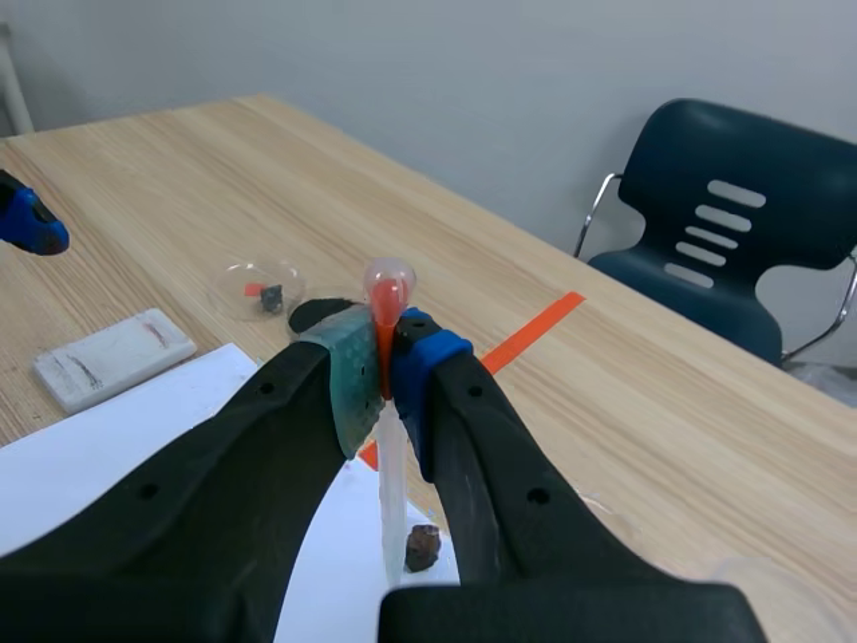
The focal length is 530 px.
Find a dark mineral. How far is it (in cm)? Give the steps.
Position in the image: (423, 547)
Edge pixels: (423, 525), (423, 569)
Size in the image = 569 − 525 = 44 px
Physical size ≈ 2.7 cm
Distance = focal length × physical size / size in the image = 530 × 2.7 / 44 = 32.5 cm
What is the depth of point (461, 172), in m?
1.211
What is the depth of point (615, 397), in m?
0.481
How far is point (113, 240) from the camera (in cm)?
54.9
